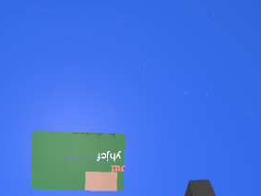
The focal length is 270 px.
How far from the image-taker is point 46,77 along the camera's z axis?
247 mm

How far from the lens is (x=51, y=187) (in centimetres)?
23.1

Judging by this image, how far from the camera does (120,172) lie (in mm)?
247

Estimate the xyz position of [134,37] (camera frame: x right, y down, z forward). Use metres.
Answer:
(0.005, -0.062, 0.272)

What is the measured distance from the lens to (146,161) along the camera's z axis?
0.25m

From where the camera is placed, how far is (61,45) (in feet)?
0.83

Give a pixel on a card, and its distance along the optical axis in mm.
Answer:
(77, 160), 240 mm

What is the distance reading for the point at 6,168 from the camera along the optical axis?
225 mm

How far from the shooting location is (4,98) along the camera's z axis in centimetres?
23.5

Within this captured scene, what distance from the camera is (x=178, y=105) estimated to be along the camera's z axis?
27.1 centimetres
